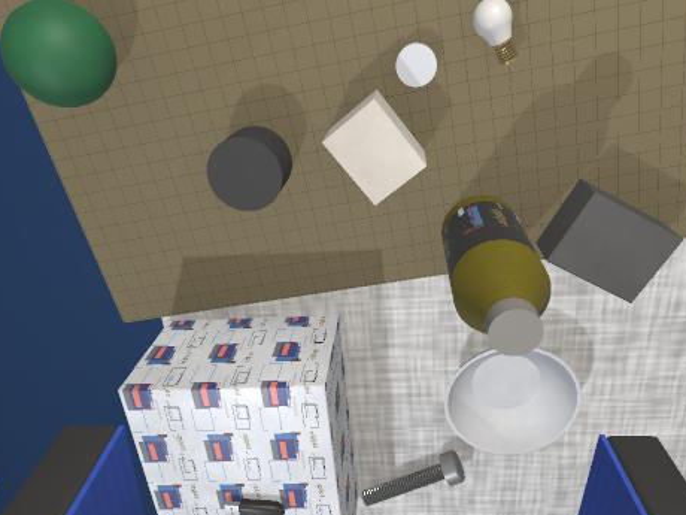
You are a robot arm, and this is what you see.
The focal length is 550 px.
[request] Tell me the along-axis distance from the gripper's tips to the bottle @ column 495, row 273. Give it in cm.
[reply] Roughly 21.8 centimetres ahead of the tips.
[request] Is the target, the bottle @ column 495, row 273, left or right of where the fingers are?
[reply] Right, that's it.
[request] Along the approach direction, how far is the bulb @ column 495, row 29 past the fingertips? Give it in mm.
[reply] It's 315 millimetres.
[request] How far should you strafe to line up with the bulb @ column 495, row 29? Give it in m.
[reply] Maybe 0.081 metres right.
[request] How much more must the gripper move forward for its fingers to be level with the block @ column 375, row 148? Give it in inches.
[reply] 11.6 inches.
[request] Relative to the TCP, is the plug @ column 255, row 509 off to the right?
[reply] No.
